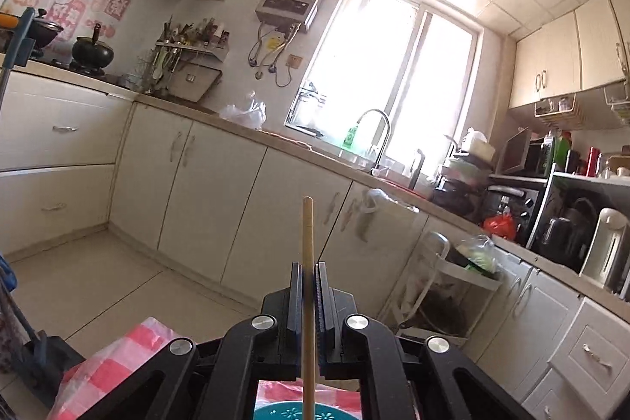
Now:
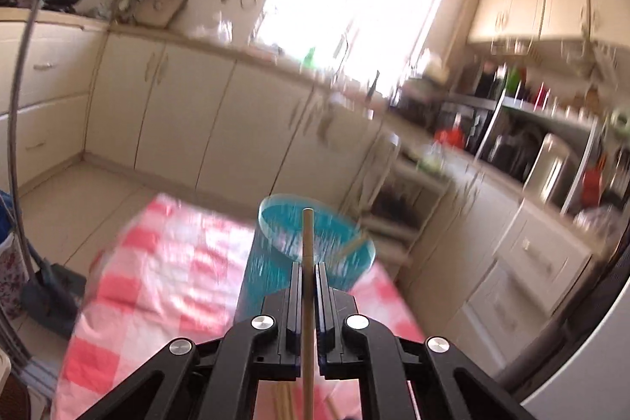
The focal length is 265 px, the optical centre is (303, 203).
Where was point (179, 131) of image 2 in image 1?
[205, 218]
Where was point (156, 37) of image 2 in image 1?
[184, 113]
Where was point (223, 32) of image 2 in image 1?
[256, 113]
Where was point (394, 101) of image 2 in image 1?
[440, 185]
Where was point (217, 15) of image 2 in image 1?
[251, 94]
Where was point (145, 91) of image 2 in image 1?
[171, 170]
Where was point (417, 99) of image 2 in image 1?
[463, 181]
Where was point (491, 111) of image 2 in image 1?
[541, 190]
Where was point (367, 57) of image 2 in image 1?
[409, 138]
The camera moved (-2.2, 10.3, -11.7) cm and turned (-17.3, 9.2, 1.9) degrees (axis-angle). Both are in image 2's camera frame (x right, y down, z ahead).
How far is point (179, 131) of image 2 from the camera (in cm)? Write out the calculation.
Same point in image 1: (205, 218)
Lens distortion: too large to triangulate
Depth by eye ~ 113.1 cm
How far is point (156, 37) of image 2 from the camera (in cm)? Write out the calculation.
Same point in image 1: (184, 113)
Lens distortion: too large to triangulate
Depth by eye ~ 91.1 cm
